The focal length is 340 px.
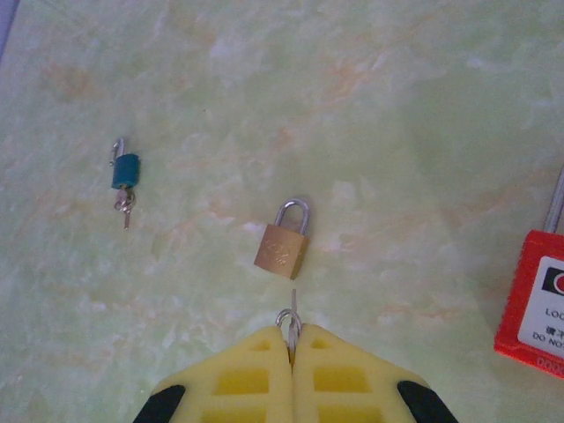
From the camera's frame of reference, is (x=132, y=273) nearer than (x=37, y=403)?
Yes

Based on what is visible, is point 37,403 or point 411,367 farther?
point 37,403

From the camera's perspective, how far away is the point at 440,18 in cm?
17.7

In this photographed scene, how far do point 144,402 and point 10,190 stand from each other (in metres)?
0.334

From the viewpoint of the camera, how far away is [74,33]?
41.1 cm

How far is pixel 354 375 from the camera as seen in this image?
0.225 ft

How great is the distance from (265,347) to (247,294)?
12.2 centimetres

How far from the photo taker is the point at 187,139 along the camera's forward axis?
25.7 cm

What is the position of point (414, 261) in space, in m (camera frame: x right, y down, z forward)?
(0.059, 0.022, 0.156)

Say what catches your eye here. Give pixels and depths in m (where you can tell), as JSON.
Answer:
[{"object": "small silver key", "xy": [293, 319]}, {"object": "red safety padlock", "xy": [538, 300], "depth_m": 0.114}, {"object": "teal padlock", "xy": [124, 170], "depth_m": 0.274}, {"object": "green table", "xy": [423, 106], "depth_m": 0.170}, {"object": "small brass padlock", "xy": [283, 243], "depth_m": 0.183}]

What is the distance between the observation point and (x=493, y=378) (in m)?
0.132

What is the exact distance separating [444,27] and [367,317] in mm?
151

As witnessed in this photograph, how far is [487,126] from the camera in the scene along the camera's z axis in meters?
0.153

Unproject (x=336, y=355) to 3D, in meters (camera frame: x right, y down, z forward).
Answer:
(0.011, 0.031, 0.073)

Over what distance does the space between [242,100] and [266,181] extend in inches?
2.63

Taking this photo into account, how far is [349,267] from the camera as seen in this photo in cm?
17.1

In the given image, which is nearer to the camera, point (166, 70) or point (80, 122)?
point (166, 70)

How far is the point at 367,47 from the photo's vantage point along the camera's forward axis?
195 mm
